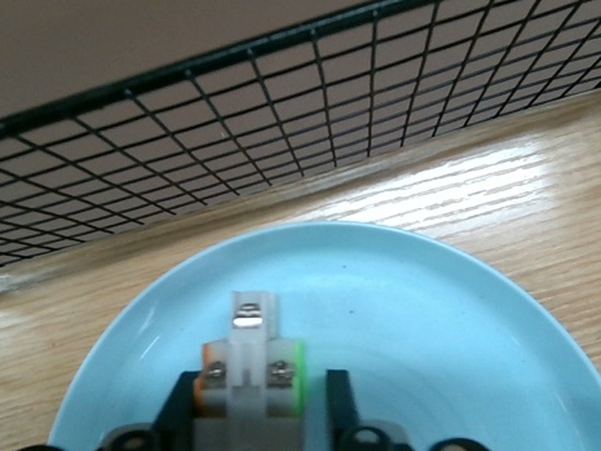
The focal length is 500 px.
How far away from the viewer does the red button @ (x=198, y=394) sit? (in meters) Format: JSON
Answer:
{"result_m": 0.150}
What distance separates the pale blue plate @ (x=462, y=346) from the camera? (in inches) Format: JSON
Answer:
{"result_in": 6.4}
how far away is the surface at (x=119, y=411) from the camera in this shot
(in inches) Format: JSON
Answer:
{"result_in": 6.6}
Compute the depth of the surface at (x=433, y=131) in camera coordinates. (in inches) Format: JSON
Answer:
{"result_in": 7.6}
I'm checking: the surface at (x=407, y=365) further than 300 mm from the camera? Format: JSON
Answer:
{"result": false}
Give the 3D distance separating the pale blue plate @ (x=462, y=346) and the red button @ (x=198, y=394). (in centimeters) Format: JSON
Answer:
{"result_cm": 8.4}
